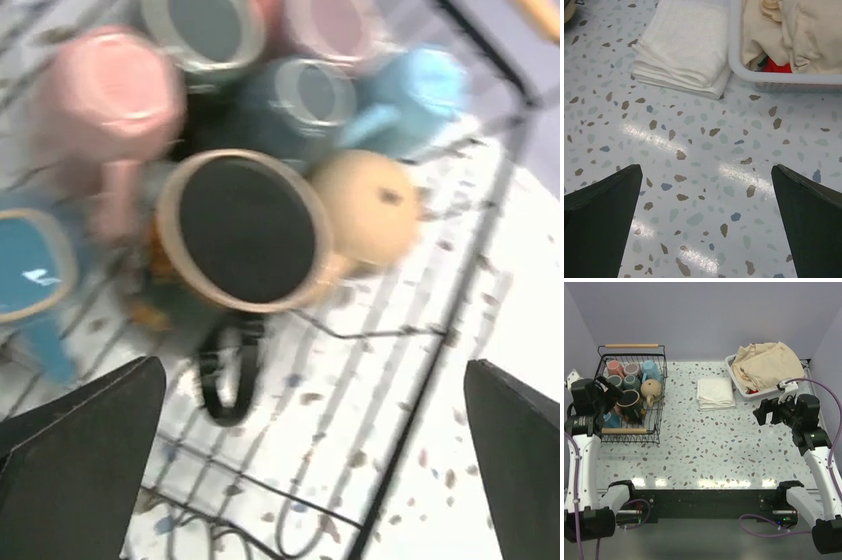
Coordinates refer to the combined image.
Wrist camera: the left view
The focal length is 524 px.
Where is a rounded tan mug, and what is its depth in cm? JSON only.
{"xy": [367, 202], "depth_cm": 37.3}
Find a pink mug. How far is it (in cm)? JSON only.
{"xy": [119, 89], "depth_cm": 27.1}
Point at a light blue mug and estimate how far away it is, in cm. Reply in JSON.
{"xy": [421, 82], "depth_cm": 38.9}
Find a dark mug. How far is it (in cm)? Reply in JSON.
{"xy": [240, 229], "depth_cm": 29.5}
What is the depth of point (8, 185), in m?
0.358
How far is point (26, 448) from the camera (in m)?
0.081
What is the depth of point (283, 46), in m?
0.370
